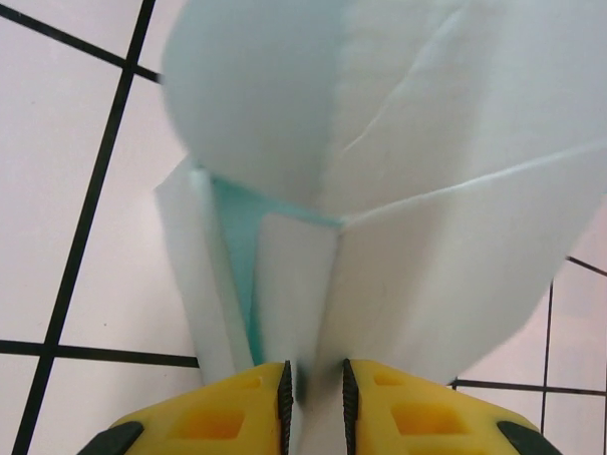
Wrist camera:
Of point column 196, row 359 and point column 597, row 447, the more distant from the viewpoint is point column 597, row 447.
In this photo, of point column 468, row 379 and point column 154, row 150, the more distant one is point column 468, row 379.
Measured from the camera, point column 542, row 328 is 275 mm away.
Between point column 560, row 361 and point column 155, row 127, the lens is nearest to point column 155, row 127.
